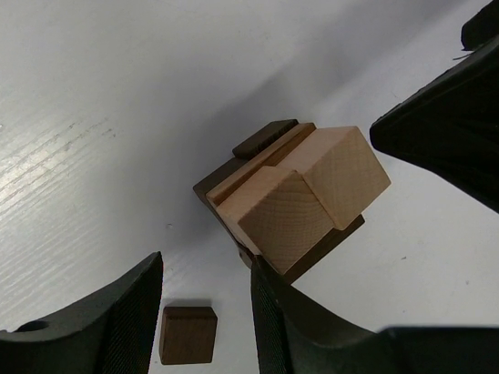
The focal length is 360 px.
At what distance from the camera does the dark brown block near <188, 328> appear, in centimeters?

19.9cm, roughly.

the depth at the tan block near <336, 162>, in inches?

I'd say 5.3in.

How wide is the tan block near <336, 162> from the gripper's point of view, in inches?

Roughly 1.5in.

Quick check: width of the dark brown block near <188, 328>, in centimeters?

Maybe 3.1cm.

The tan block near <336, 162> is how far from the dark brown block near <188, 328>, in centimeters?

About 12.1cm.

